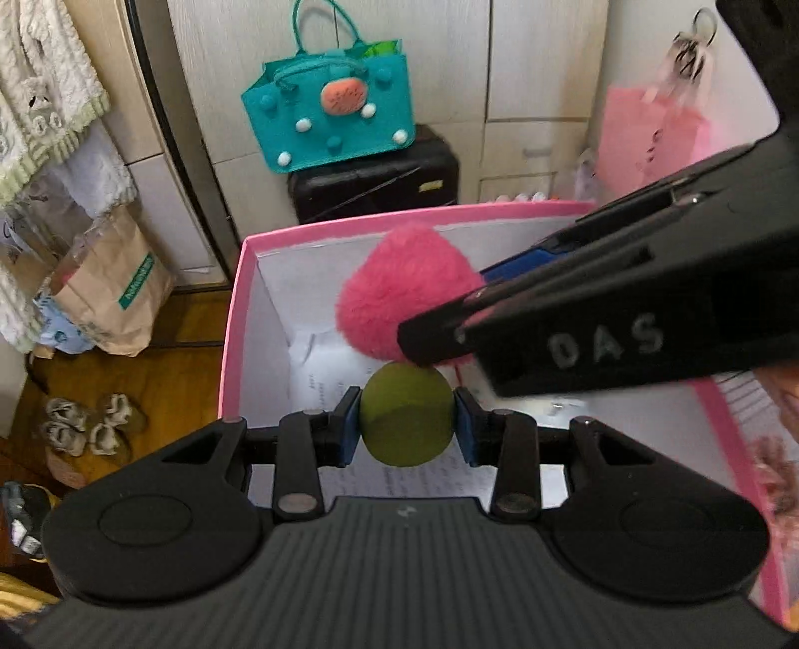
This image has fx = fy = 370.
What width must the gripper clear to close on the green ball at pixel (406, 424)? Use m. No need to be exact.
Close to 0.03 m.
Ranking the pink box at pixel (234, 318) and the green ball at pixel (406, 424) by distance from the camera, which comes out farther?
The pink box is deeper.
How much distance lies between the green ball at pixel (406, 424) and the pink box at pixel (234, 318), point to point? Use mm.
Around 86 mm.
